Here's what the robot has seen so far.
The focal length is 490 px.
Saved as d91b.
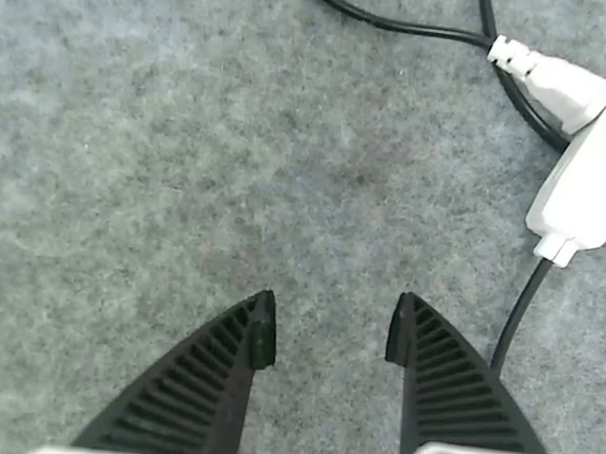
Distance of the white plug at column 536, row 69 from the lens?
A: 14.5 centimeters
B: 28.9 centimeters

A: 14.5 centimeters

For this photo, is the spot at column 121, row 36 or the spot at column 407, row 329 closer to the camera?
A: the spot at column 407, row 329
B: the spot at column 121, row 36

A: the spot at column 407, row 329

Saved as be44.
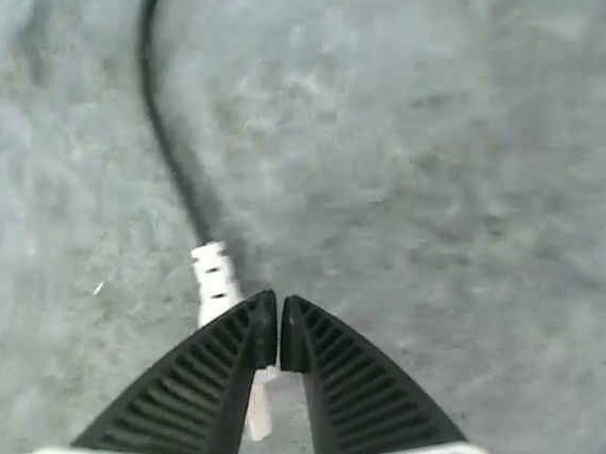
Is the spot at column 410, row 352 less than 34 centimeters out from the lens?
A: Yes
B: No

A: Yes

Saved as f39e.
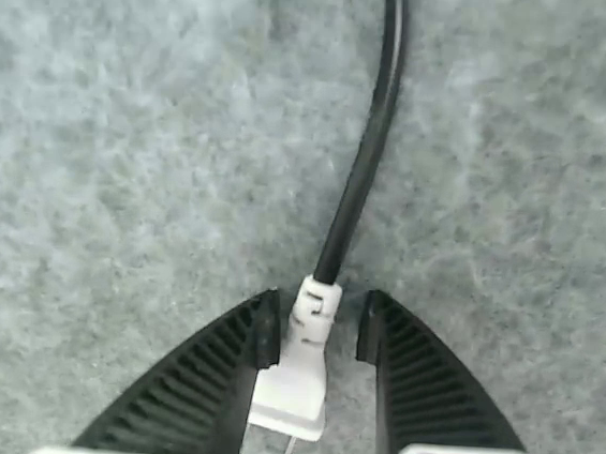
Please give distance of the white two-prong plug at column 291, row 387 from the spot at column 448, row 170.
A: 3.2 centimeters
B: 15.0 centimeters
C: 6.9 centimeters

C: 6.9 centimeters

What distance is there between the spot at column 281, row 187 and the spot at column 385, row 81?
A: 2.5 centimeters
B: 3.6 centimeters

B: 3.6 centimeters

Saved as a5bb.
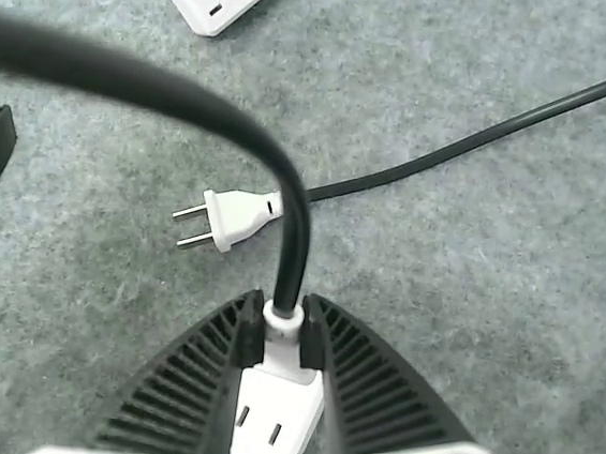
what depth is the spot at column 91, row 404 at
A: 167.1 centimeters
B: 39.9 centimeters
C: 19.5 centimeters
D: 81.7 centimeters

C: 19.5 centimeters

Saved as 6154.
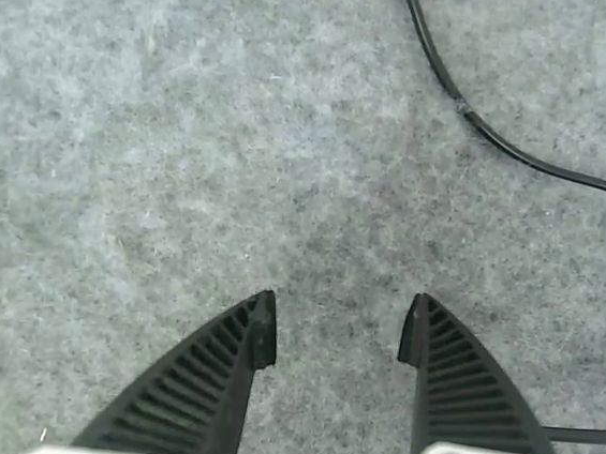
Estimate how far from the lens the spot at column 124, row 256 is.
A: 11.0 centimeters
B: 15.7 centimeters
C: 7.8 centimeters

B: 15.7 centimeters

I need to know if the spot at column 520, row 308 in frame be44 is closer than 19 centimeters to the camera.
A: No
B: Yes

B: Yes

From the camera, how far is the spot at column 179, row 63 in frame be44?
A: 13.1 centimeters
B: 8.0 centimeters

A: 13.1 centimeters

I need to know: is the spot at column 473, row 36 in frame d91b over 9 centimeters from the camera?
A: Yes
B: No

A: Yes

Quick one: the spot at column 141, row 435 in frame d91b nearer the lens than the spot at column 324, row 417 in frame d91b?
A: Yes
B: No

A: Yes

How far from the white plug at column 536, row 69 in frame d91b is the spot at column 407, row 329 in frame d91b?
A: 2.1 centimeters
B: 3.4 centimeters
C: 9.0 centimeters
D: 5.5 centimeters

C: 9.0 centimeters

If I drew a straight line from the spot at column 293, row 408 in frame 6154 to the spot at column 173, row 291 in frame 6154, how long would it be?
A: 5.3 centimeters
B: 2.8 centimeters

A: 5.3 centimeters

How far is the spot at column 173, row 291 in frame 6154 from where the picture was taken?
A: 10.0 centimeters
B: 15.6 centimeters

B: 15.6 centimeters

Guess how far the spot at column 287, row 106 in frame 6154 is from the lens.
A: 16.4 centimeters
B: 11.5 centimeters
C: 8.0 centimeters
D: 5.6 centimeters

A: 16.4 centimeters

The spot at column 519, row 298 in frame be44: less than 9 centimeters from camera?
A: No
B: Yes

A: No

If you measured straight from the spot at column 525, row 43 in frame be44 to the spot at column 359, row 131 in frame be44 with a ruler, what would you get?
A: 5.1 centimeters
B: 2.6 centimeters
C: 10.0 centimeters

A: 5.1 centimeters

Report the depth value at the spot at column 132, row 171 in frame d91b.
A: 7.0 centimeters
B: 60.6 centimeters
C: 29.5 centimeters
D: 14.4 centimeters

D: 14.4 centimeters

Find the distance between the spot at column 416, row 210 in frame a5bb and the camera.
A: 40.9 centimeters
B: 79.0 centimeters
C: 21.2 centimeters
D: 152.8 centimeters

C: 21.2 centimeters

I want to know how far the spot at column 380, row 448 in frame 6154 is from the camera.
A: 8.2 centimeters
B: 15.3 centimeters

B: 15.3 centimeters

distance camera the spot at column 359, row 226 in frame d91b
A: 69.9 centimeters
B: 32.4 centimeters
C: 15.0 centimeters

C: 15.0 centimeters

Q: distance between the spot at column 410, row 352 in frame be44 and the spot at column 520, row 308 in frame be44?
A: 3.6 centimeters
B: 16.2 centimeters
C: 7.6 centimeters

A: 3.6 centimeters

